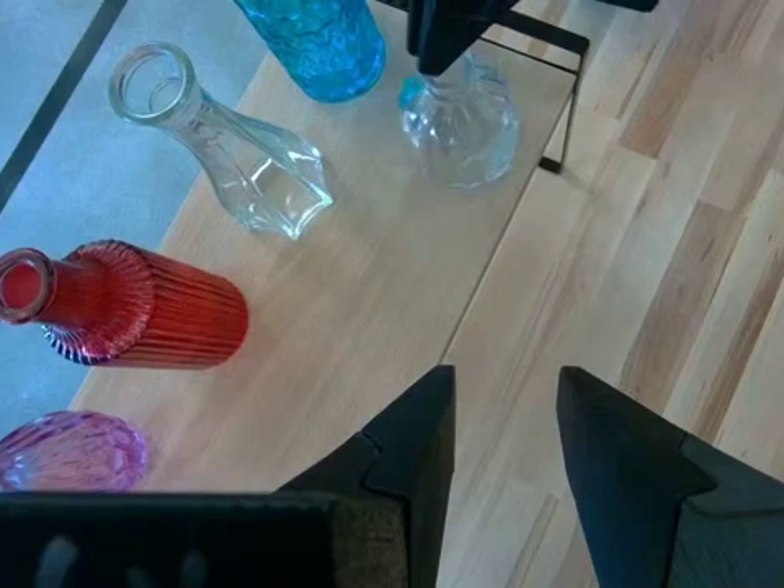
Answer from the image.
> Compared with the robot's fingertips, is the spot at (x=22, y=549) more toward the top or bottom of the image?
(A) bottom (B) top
A
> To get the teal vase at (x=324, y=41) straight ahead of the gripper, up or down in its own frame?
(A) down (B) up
B
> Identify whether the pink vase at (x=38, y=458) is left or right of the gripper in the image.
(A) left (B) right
A
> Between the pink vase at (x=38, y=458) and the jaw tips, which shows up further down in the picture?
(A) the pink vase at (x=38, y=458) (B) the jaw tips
A
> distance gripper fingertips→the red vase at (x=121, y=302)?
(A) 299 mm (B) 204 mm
B
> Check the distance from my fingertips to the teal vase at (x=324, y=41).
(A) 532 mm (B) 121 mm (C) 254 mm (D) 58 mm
C
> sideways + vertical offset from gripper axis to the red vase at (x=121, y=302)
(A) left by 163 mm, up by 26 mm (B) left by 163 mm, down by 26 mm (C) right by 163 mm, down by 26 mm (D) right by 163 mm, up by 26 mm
B
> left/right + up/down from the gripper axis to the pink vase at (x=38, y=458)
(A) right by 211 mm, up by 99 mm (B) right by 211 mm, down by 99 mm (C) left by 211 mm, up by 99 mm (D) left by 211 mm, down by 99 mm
D
